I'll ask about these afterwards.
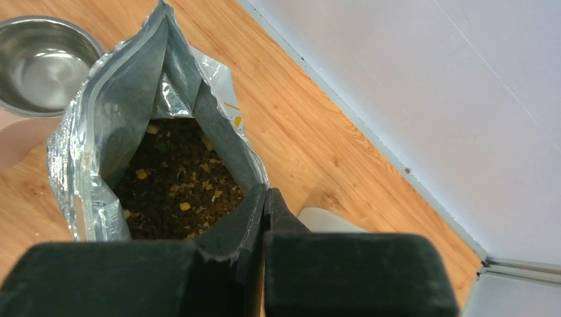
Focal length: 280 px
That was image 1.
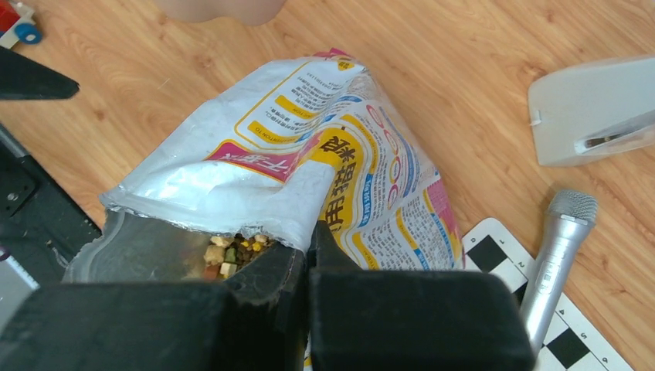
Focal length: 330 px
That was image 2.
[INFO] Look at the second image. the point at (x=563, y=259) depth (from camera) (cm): 37
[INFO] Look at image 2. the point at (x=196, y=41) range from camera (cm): 45
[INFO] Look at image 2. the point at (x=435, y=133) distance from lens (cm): 42
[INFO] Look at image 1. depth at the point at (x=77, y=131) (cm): 14
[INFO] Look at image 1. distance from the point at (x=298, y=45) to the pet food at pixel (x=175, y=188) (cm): 39
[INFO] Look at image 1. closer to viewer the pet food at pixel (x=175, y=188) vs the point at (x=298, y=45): pet food at pixel (x=175, y=188)
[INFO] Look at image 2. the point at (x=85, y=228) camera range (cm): 47
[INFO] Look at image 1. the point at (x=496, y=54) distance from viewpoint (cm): 35
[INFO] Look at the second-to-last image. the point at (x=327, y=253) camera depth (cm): 3
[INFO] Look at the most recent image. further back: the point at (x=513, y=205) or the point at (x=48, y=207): point at (x=48, y=207)
